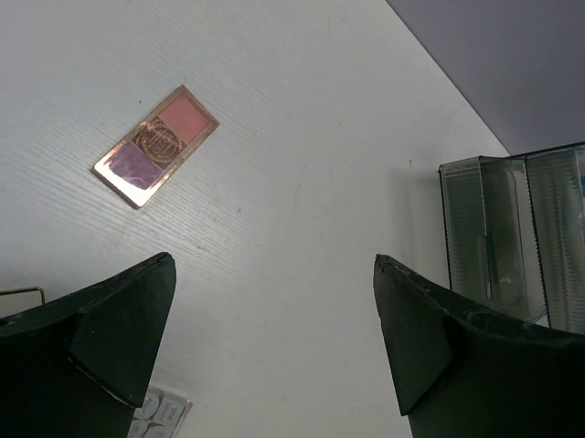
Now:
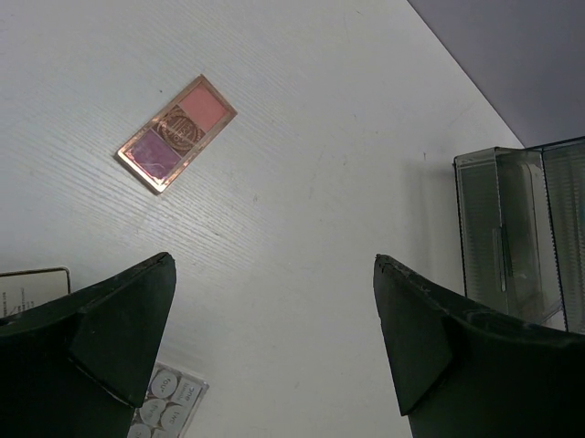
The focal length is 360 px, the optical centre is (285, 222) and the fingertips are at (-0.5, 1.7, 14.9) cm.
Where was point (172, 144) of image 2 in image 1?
[152, 157]
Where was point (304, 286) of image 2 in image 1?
[290, 299]
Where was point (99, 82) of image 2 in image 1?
[75, 94]
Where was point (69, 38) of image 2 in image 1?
[43, 49]
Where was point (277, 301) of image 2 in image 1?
[262, 314]
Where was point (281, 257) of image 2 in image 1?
[267, 270]
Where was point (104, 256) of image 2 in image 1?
[81, 274]
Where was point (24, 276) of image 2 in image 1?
out of view
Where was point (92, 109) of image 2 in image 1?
[68, 122]
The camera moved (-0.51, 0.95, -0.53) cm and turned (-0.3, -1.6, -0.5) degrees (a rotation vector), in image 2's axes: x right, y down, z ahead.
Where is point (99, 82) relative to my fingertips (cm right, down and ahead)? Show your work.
Same point in image 1: (75, 94)
Lens distortion: small
Without the rotation = (75, 94) rotated by (0.3, 1.6, 0.5) degrees = (89, 92)
Parallax in x = 89 - 99 = -10 px
Pixels from centre = 89 - 285 = -196 px
Depth = (focal length * move right - pixels from centre * move ahead) / parallax = (360 * (-0.51) - (-196) * (-0.53)) / (-10) = (-183.6 - 103.88) / (-10) = -287.48 / (-10) = 28.7 cm
Right of the camera ~ -15.0 cm
Down from the camera ~ -11.4 cm
From the fingertips = (right, down, depth) - fingertips = (-15.0, -11.4, 28.7) - (-0.5, 1.7, 14.9) = (-14.5, -13.1, 13.8) cm
Would the fingertips close on that exact spot? no
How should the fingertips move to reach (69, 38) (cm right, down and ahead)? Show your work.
Same point in image 1: (43, 49)
Lens distortion: small
Without the rotation = (43, 49) rotated by (0.3, 1.6, 0.5) degrees = (58, 48)
Parallax in x = 58 - 69 = -11 px
Pixels from centre = 58 - 285 = -227 px
Depth = (focal length * move right - pixels from centre * move ahead) / parallax = (360 * (-0.51) - (-227) * (-0.53)) / (-11) = (-183.6 - 120.31) / (-11) = -303.91 / (-11) = 27.6 cm
Right of the camera ~ -16.8 cm
Down from the camera ~ -14.3 cm
From the fingertips = (right, down, depth) - fingertips = (-16.8, -14.3, 27.6) - (-0.5, 1.7, 14.9) = (-16.3, -16.0, 12.7) cm
Would the fingertips close on that exact spot? no
